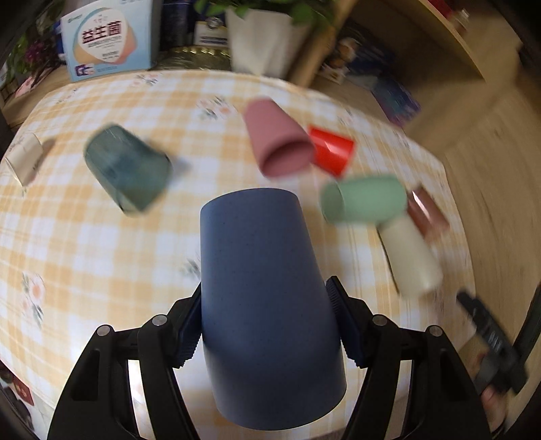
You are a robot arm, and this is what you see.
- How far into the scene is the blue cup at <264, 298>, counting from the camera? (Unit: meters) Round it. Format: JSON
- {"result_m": 0.08}
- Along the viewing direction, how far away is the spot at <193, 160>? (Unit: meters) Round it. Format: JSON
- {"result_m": 0.24}
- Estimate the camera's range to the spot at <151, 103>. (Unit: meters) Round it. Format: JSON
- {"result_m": 0.26}
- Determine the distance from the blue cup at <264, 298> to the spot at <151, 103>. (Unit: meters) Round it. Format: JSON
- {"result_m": 0.35}
